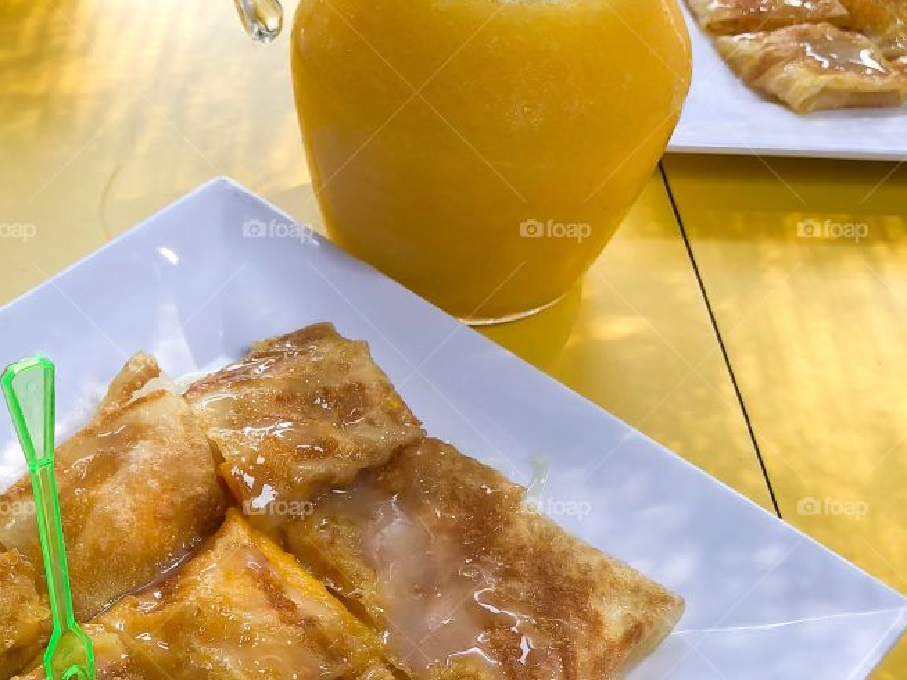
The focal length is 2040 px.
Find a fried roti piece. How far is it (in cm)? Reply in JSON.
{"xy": [480, 596], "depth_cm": 49.1}
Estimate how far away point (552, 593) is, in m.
0.491
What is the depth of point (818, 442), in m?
0.574
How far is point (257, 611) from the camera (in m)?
0.479
